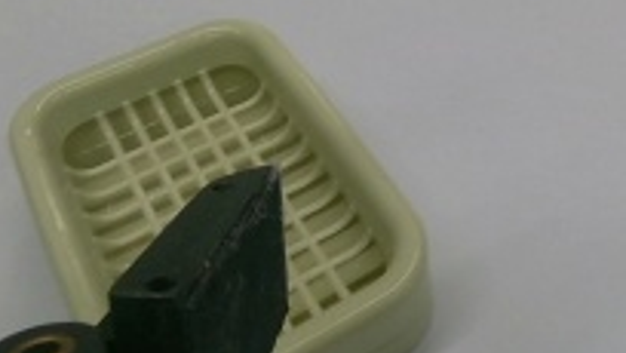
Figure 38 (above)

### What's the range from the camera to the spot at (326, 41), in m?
0.267 m

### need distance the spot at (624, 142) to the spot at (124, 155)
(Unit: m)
0.166 m

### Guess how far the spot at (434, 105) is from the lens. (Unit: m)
0.239 m

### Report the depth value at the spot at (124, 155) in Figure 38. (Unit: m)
0.220 m

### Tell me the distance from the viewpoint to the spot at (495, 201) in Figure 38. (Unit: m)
0.211 m

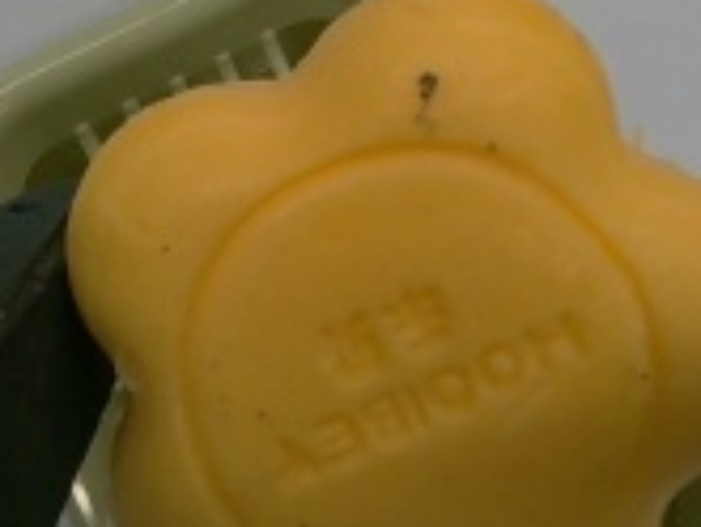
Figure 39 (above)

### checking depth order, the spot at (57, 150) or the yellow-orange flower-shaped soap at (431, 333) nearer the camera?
The yellow-orange flower-shaped soap at (431, 333)

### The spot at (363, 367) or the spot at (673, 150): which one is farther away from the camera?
The spot at (673, 150)

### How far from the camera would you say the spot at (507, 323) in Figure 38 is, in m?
0.185 m

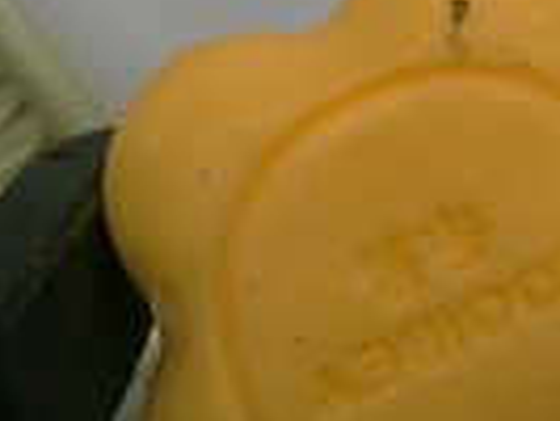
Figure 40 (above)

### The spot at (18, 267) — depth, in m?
0.072 m

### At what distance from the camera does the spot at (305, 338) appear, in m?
0.070 m

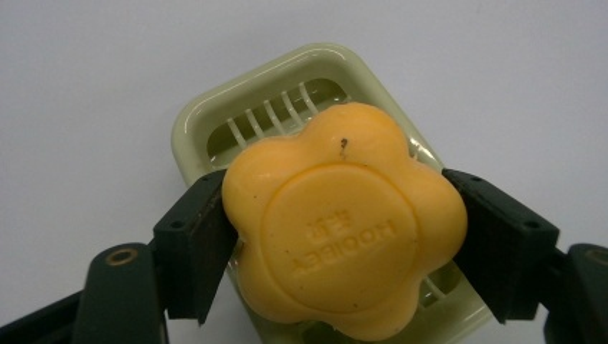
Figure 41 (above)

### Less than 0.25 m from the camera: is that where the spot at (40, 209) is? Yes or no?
Yes

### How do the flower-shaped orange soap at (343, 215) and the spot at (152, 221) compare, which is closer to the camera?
The flower-shaped orange soap at (343, 215)

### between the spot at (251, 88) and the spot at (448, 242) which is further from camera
The spot at (251, 88)

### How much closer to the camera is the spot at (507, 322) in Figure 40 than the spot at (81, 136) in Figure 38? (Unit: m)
0.156 m

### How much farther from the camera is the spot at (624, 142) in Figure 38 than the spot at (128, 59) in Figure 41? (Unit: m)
0.050 m

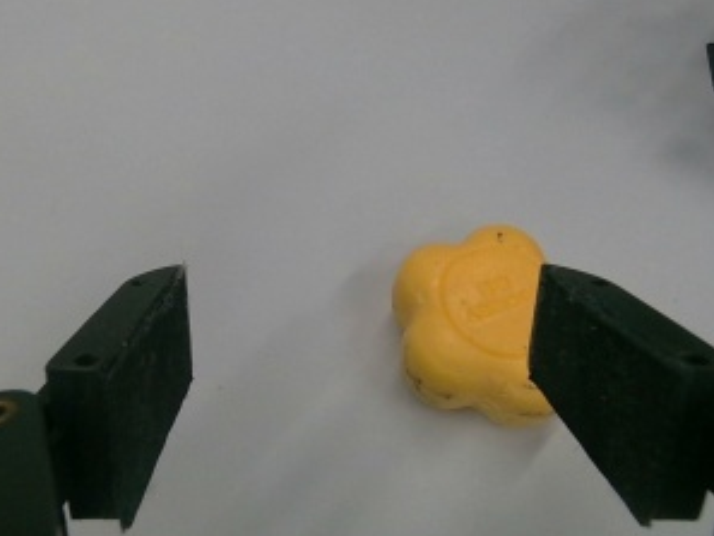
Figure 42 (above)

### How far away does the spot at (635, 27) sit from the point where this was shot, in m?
0.296 m

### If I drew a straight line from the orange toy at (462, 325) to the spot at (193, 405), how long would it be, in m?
0.093 m

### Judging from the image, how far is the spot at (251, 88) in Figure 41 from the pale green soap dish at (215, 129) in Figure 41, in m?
0.023 m

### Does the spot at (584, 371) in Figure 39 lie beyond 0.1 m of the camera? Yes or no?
No

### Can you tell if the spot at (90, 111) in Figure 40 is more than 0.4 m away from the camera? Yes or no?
No

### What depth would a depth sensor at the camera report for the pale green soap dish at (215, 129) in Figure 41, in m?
0.131 m

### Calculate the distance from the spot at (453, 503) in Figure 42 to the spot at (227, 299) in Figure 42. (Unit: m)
0.105 m

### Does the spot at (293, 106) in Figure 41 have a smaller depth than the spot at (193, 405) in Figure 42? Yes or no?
Yes

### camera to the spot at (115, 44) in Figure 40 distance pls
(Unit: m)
0.214 m

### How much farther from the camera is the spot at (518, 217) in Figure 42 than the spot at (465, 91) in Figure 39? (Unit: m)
0.154 m

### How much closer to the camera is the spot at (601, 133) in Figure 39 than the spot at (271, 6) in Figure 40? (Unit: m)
0.140 m

